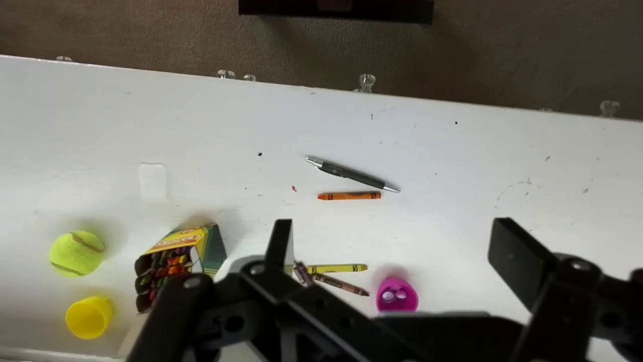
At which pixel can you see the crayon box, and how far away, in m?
(213,249), 0.511 m

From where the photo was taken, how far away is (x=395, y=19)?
1282 mm

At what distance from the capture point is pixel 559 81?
140.8cm

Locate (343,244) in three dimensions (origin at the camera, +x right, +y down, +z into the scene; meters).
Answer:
(0.032, 0.092, 0.552)

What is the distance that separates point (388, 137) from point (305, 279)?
24.3cm

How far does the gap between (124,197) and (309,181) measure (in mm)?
270

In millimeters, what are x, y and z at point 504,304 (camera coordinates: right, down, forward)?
(281, 187, 569)

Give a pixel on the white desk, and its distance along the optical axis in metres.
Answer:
(451,166), 0.523 metres

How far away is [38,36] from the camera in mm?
1432

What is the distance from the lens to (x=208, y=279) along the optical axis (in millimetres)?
110

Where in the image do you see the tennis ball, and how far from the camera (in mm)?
(76, 254), 502 mm

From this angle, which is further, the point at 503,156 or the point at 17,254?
the point at 17,254

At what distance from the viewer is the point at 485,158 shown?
52.0 centimetres

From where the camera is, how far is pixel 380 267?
559mm

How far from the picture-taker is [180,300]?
99mm

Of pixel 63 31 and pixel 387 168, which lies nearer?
pixel 387 168

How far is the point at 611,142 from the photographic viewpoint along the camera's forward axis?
1.682 ft

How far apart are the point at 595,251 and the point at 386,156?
1.142 ft

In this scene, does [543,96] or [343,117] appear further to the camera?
[543,96]

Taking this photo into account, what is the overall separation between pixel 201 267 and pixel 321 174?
20.3 centimetres
